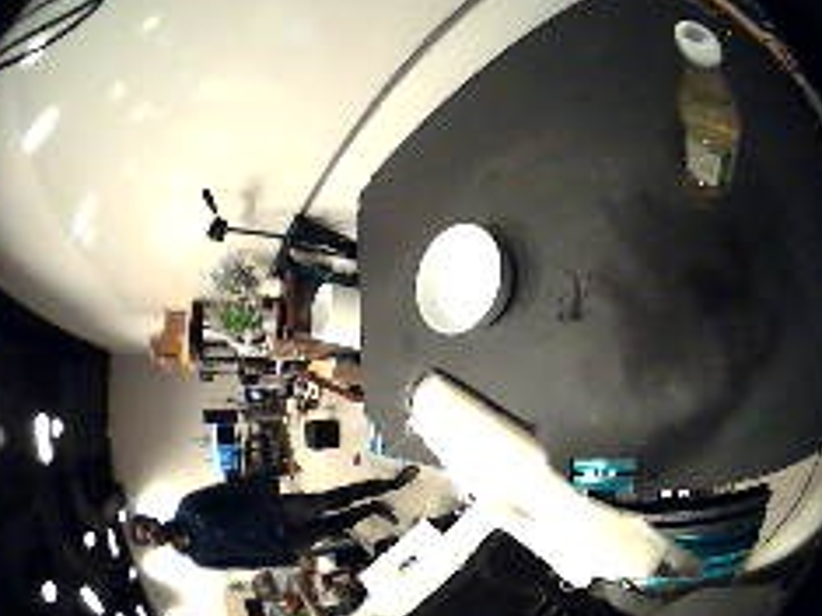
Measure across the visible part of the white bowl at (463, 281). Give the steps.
Actual size ≈ 18.8 cm
Edge pixels: (463, 225), (463, 330)
Apparent size = 330 − 225 = 105 px
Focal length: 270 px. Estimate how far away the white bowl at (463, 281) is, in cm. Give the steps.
Depth = focal length × actual size / apparent size = 270 × 18.8 / 105 = 48.3 cm
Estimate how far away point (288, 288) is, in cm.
146.1
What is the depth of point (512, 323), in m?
0.417
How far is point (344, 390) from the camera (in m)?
2.229
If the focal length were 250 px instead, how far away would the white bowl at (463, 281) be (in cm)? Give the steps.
Depth = focal length × actual size / apparent size = 250 × 18.8 / 105 = 44.8 cm
